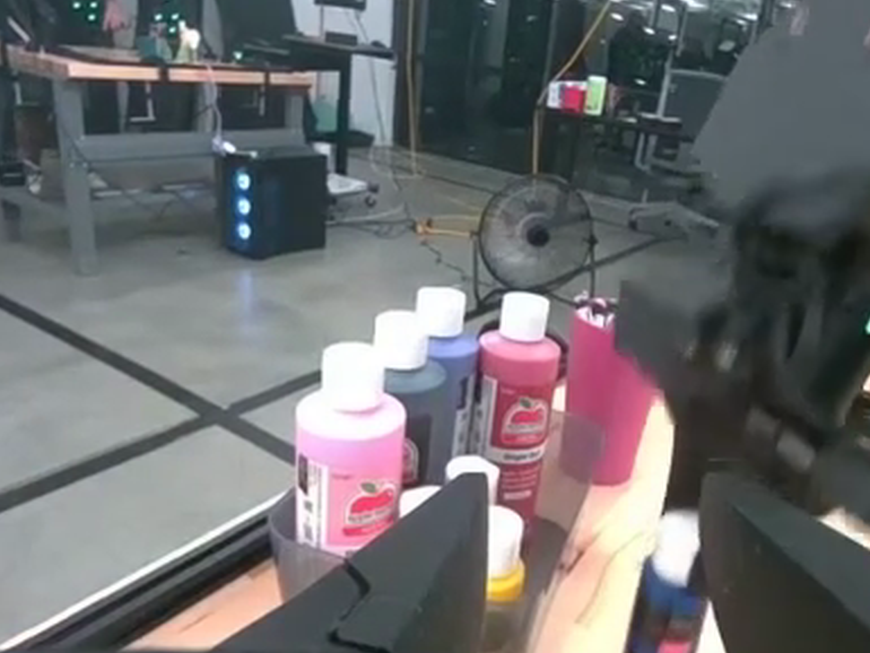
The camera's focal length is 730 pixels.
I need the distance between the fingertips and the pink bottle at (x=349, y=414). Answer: 23.5 centimeters
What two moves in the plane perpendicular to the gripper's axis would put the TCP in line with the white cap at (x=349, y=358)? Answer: Left by 9.7 centimeters / down by 5.2 centimeters
